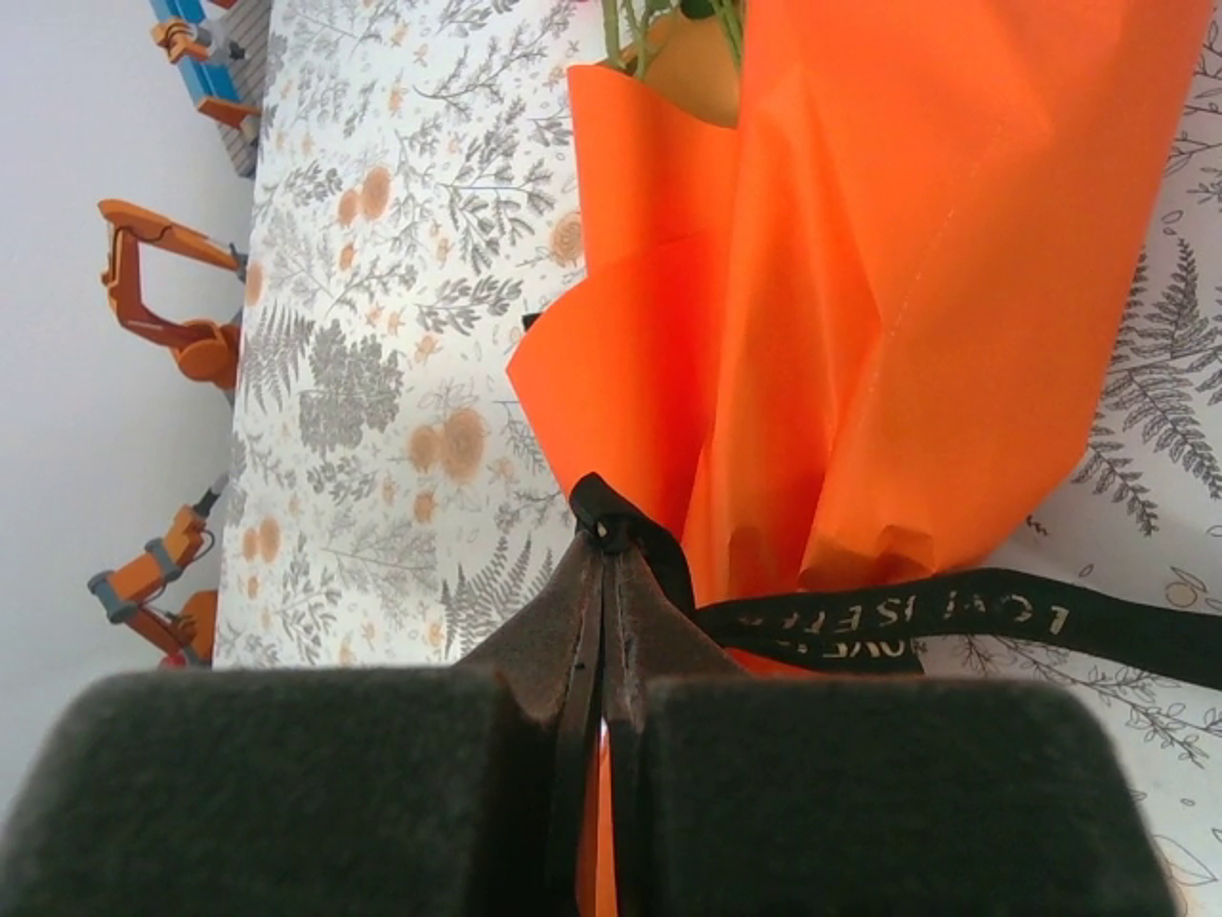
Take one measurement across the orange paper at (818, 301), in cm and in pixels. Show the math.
True size ≈ 19.5 cm
Endpoints: (556, 301), (1123, 301)
Apparent size = 1123 - 556 = 567 px
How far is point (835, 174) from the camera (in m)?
0.21
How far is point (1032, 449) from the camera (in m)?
0.20
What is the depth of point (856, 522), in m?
0.21
